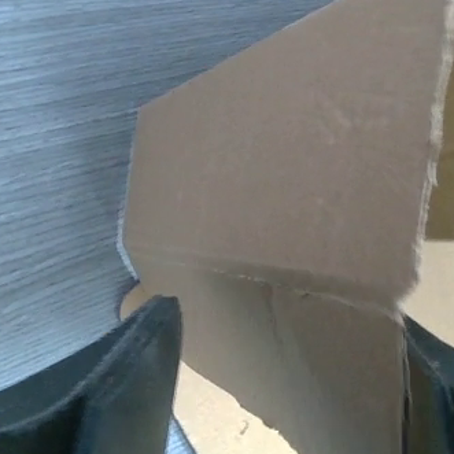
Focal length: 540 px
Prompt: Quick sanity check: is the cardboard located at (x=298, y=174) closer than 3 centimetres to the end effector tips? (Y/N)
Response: N.

